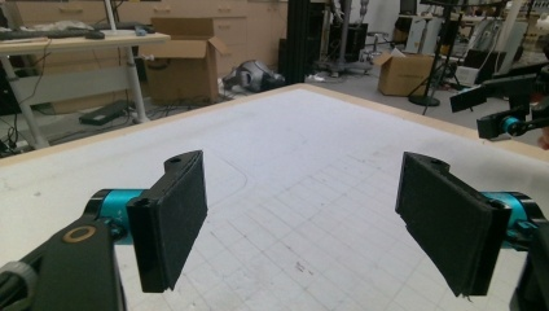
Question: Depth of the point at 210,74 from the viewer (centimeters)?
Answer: 221.7 cm

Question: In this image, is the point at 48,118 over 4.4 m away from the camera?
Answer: no

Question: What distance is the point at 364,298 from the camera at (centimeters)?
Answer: 20.0 cm

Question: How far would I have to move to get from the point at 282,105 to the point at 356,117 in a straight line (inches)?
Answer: 5.6 in

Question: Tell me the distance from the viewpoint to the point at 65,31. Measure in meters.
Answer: 1.334 m

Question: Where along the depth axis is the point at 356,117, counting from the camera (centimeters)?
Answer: 51.1 cm

